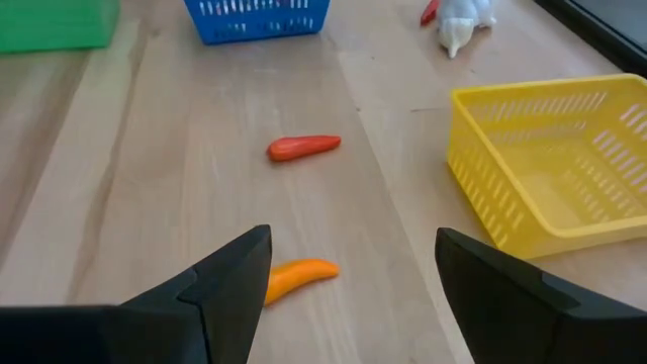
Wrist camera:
* **closer object to fingertips the red pepper located at column 290, row 148 vs the orange pepper located at column 304, row 271:** the orange pepper
* **forward gap from fingertips along the approach axis to the yellow tray located at column 547, row 152:** 0.155 meters
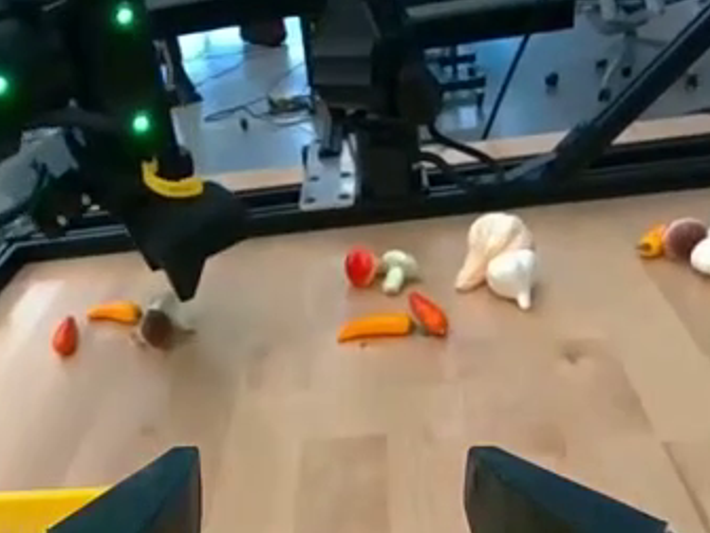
* **forward gap from fingertips along the approach axis to the whitish garlic bulb located at column 501, row 235:** 0.389 meters
